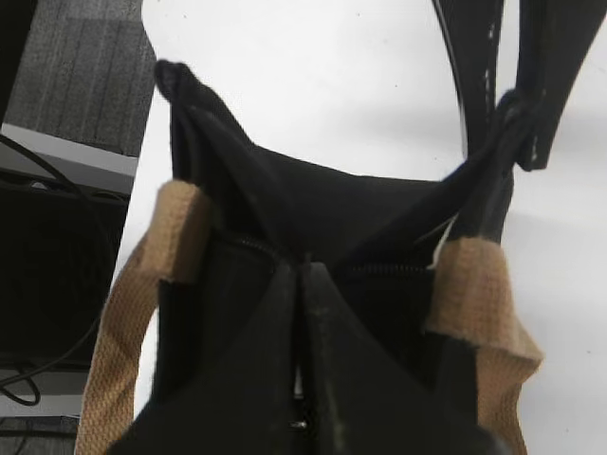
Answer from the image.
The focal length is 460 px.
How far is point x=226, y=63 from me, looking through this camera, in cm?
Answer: Depth: 36.5 cm.
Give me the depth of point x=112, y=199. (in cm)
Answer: Somewhere near 79.9 cm.
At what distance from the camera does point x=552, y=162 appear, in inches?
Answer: It's roughly 12.3 in from the lens.
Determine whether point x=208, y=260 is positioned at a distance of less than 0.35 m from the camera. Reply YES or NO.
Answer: YES.
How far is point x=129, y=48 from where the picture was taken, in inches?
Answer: I'd say 49.1 in.
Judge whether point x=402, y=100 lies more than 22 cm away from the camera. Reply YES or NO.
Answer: YES.
